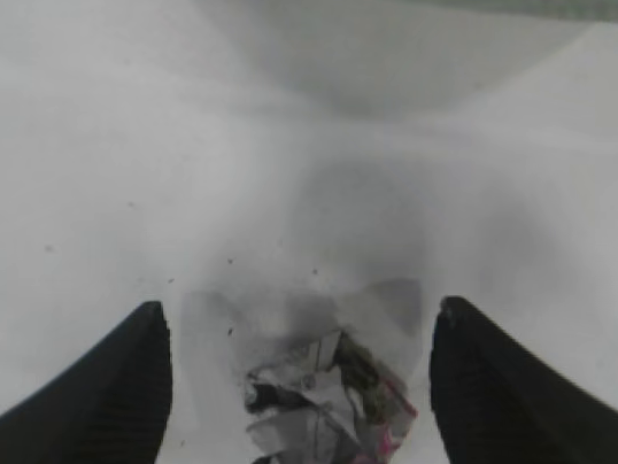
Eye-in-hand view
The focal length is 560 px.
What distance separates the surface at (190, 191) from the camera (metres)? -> about 0.123 m
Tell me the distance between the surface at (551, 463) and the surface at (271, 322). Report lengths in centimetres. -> about 7.1 cm
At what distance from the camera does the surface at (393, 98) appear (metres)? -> about 0.118 m
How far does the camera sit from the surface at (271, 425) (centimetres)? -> about 11.3 cm
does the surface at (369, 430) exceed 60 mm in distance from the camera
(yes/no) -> yes
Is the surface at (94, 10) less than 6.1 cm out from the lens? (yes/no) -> no
